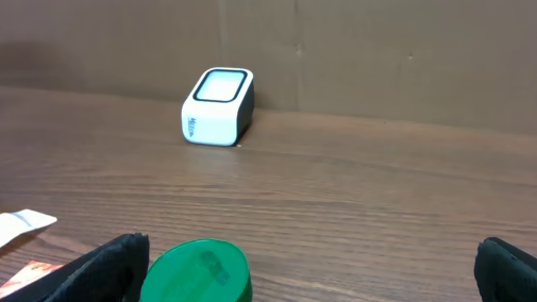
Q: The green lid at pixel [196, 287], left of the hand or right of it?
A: From what I can see, left.
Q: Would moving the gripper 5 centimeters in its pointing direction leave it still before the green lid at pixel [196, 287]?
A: Yes.
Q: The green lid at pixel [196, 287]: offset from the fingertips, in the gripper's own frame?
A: Shift 7.0 centimeters left, 10.0 centimeters down and 7.4 centimeters forward.
